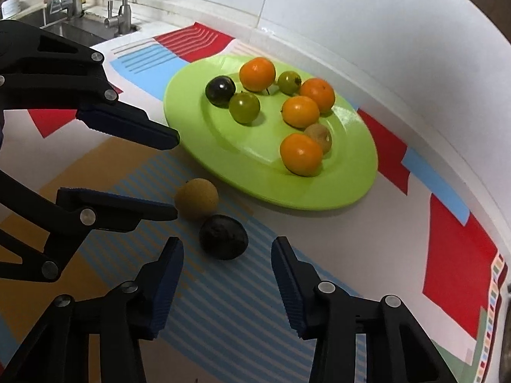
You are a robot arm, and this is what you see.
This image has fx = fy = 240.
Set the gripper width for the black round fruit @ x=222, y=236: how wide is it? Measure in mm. 28mm
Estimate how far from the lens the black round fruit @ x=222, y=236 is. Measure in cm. 12.4cm
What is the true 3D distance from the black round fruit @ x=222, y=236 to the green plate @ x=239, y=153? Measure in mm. 78mm
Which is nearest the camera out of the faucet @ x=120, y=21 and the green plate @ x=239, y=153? the green plate
